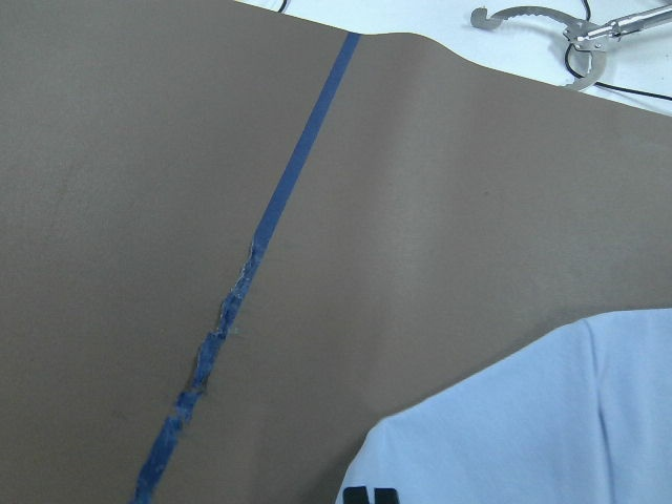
Which one is closer up, point (208, 341) or point (581, 140)?
[1] point (581, 140) [2] point (208, 341)
Answer: [2]
Which is more close to camera, point (146, 38) or point (171, 473)?
[1] point (146, 38) [2] point (171, 473)
Answer: [2]
For this image, determine the depth of point (622, 86).
[1] 114 centimetres [2] 52 centimetres
Answer: [2]
